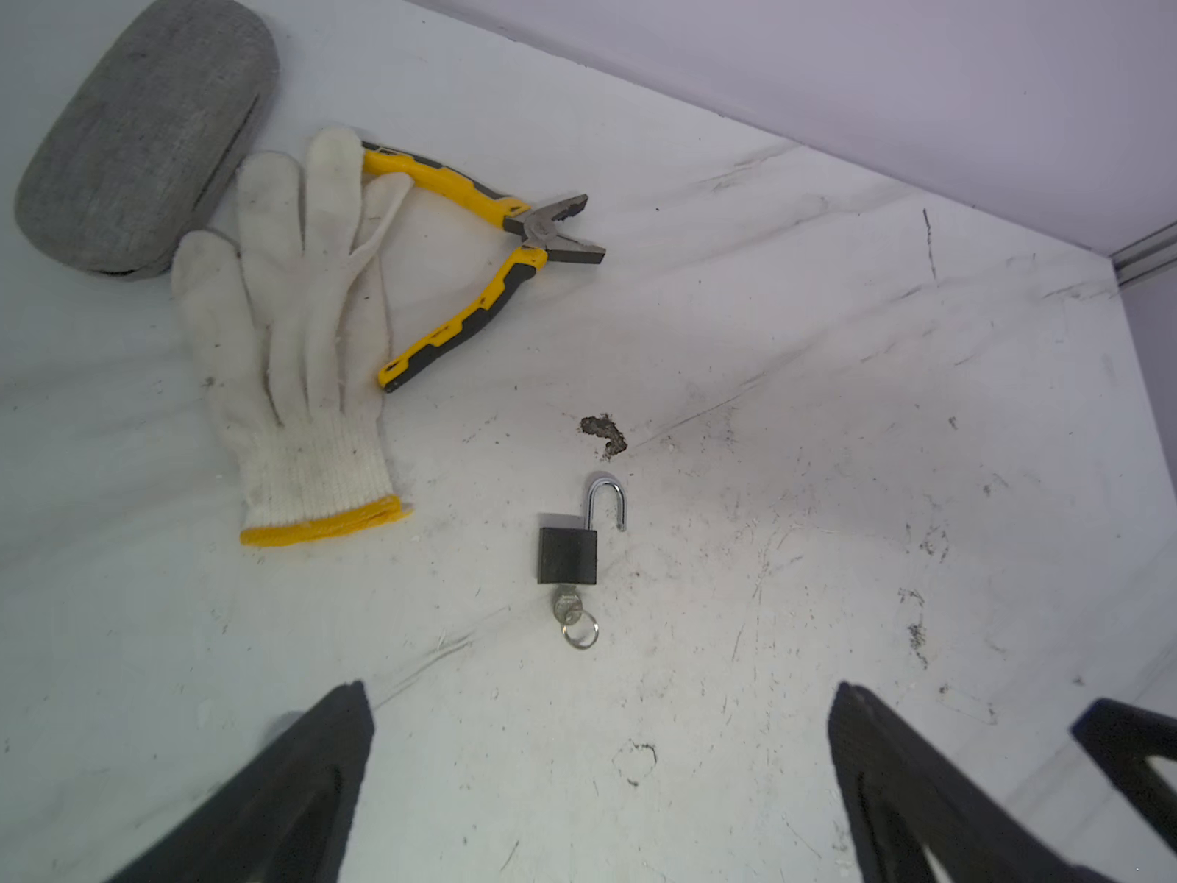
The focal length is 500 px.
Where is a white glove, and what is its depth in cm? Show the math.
Location: (290, 341)
Edge pixels: (286, 543), (293, 160)
Size in pixels = sqrt((293 - 286)**2 + (543 - 160)**2) = 383 px
Actual size ~ 20.1 cm
Distance = focal length * actual size / size in pixels = 500 * 20.1 / 383 = 26.2 cm
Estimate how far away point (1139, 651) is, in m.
0.406
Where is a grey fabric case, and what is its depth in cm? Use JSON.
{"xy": [143, 149], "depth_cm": 23.4}
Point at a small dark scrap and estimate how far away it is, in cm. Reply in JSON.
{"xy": [599, 427], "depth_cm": 30.7}
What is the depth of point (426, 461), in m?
0.270
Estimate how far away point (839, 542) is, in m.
0.341
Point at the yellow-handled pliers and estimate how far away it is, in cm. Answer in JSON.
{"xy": [530, 222], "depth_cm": 31.1}
